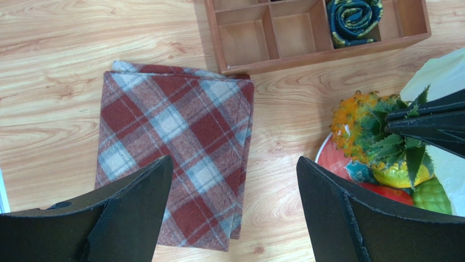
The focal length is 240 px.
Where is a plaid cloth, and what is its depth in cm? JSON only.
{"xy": [176, 114], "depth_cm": 34.3}
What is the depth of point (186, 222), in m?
0.32
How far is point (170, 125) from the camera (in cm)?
34.4
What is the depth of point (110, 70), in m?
0.36
